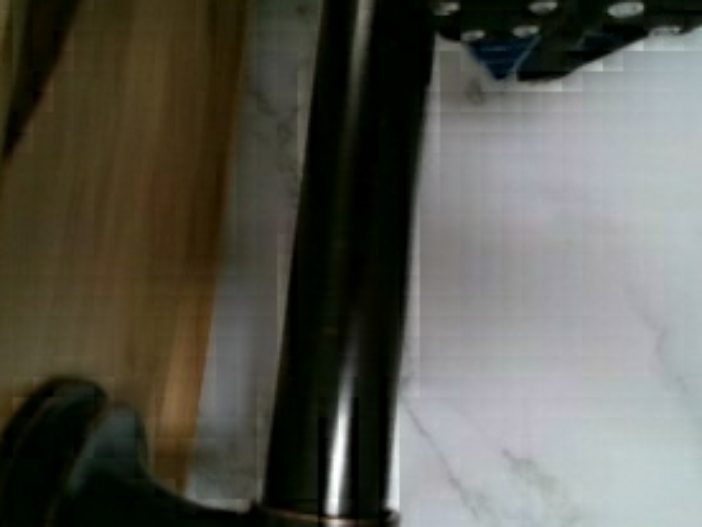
[request] Could you estimate how far the surface at <685, 98> is from the camera? Answer in millimetres. Use a full sentence.
[reply] The distance between the lens and the surface at <685, 98> is 227 mm.
[request] Could you estimate how far the surface at <571, 449> is from the camera? Answer in millimetres. Use a full sentence.
[reply] The photo places the surface at <571, 449> at a depth of 211 mm.
[request] What's the camera depth reading for the surface at <596, 80>? Answer in millimetres. Use a full sentence.
[reply] The scene depth at the surface at <596, 80> is 229 mm.
